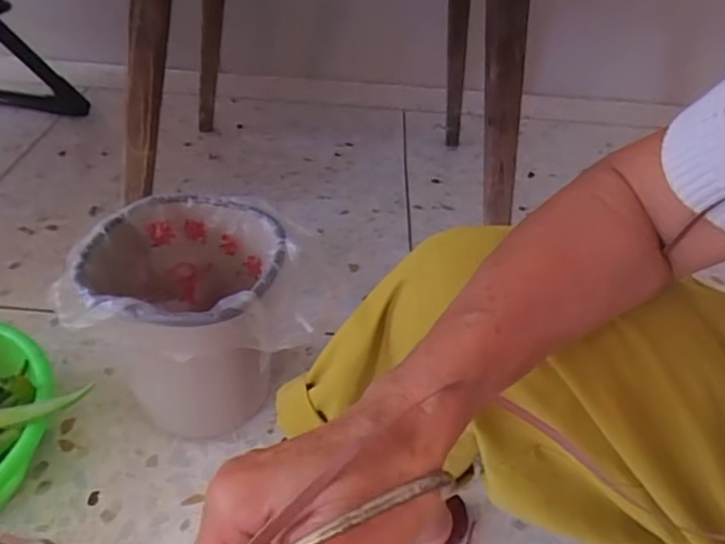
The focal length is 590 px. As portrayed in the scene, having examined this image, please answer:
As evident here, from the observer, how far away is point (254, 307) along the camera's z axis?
642mm

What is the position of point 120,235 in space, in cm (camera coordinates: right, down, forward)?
(-30.3, -4.6, 73.0)

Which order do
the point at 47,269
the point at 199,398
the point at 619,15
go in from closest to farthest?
1. the point at 199,398
2. the point at 47,269
3. the point at 619,15

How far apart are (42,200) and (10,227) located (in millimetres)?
100

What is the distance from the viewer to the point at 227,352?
2.196ft

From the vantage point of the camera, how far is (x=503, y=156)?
856 millimetres

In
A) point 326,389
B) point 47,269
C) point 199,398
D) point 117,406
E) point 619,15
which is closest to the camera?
point 326,389

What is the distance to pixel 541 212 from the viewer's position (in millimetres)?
345

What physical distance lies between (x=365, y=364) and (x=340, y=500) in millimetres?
234

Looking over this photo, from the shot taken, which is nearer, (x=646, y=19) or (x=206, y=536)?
(x=206, y=536)

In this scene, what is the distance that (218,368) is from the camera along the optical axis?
69.0cm

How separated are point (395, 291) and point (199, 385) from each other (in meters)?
0.407

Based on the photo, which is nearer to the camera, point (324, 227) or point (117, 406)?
point (117, 406)

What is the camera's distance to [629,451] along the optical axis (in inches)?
14.06

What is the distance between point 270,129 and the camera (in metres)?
1.510

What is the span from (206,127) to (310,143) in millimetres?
279

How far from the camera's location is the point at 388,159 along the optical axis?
4.641 feet

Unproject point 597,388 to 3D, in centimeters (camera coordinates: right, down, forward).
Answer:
(13.9, 6.9, 35.1)

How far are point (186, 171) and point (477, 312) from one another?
1.179 metres

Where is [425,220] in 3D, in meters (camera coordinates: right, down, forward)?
(0.132, -0.109, 1.245)

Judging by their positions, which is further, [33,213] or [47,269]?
[33,213]

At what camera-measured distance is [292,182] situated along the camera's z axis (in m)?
1.328

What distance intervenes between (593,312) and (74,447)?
0.720m
